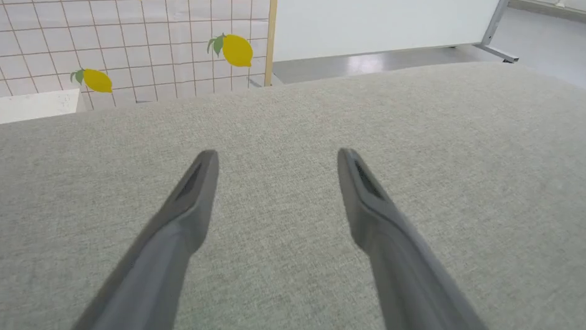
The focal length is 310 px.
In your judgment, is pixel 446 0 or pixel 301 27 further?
pixel 446 0

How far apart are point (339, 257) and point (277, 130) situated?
0.367 ft

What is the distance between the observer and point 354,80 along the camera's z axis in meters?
0.335

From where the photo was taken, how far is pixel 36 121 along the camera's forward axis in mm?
212

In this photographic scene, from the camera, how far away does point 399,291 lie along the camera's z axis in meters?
0.068

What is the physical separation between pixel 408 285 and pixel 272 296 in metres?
0.082

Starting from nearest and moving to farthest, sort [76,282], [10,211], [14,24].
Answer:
[76,282]
[10,211]
[14,24]

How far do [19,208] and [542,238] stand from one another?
0.944 ft

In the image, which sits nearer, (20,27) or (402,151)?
(402,151)

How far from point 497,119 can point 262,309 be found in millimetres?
280

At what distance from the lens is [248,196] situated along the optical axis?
17.5 cm

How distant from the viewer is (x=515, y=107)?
0.322 metres

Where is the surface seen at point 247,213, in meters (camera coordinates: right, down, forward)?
(-0.025, 0.026, 0.166)

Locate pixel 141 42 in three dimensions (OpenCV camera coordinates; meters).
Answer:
(-0.337, -0.274, 0.629)

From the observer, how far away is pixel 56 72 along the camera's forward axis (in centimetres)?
58.9

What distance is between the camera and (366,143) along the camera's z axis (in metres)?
0.232

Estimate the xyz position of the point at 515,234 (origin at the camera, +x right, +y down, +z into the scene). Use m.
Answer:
(0.124, 0.039, 0.182)

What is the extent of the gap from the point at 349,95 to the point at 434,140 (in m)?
0.091

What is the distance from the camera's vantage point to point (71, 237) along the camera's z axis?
13.9 cm

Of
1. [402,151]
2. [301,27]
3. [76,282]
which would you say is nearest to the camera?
[76,282]

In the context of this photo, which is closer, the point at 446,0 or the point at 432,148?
the point at 432,148

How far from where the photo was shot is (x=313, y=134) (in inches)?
9.20

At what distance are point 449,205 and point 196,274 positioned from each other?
15.0 cm
